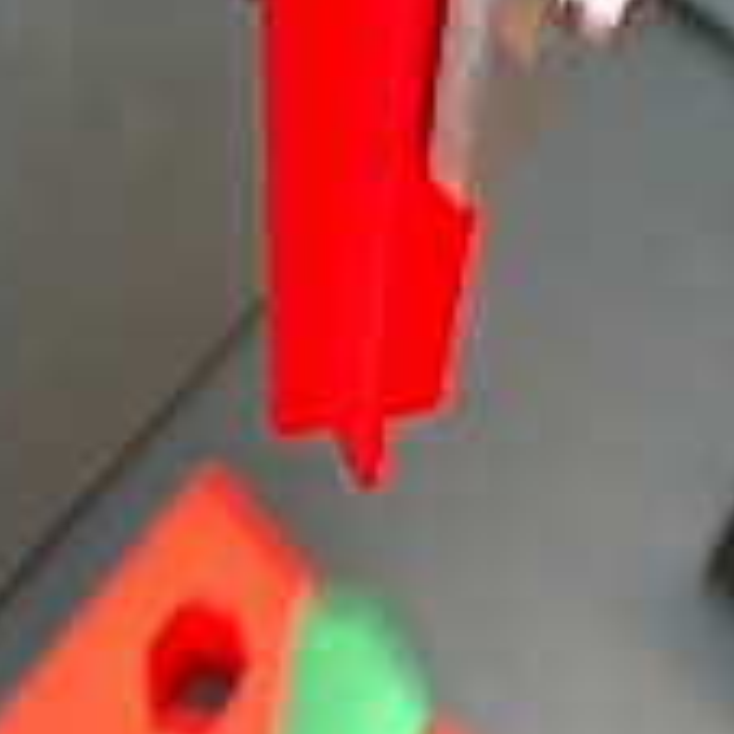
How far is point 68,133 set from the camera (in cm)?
42.0

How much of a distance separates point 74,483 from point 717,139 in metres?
0.36

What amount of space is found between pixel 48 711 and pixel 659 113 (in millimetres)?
386

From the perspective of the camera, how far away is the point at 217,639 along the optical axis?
38.9cm

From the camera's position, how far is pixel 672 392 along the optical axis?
481mm

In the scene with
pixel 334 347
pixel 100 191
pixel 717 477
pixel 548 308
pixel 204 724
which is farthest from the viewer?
pixel 548 308

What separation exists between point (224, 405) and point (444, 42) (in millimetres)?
358

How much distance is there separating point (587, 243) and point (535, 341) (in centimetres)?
5.5

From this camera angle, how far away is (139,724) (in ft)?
1.17

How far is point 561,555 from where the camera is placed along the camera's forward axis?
44.5cm

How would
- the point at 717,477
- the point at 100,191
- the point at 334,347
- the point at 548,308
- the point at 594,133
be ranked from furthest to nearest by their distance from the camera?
the point at 594,133
the point at 548,308
the point at 717,477
the point at 100,191
the point at 334,347

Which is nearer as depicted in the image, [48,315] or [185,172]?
[48,315]

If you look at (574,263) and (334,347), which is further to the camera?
(574,263)

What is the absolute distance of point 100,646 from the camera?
0.37 m

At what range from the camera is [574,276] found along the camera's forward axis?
1.663 ft

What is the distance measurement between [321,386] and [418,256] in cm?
4.0

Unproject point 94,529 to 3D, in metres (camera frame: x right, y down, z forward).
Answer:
(-0.118, 0.052, 0.439)

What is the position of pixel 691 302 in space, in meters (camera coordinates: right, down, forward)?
(0.158, -0.025, 0.504)

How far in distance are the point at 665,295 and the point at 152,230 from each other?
0.814 ft

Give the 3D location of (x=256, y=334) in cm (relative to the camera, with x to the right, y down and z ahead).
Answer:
(-5.3, -1.2, 48.3)

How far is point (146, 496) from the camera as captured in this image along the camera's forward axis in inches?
17.60

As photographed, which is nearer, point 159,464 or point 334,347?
point 334,347

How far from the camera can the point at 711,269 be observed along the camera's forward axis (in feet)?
1.68
